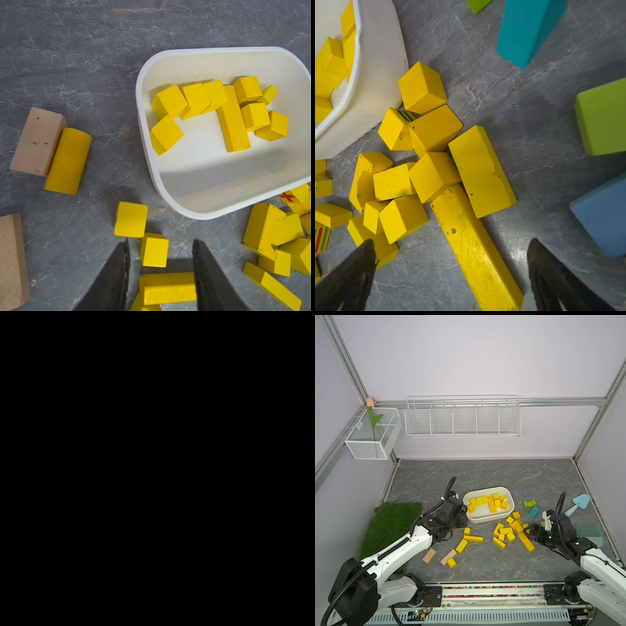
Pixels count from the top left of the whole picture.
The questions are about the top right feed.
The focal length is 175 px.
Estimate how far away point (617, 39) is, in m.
0.10
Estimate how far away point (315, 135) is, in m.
0.17
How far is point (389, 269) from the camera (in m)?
0.21
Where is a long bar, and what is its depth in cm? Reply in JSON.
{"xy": [474, 253], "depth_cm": 13.3}
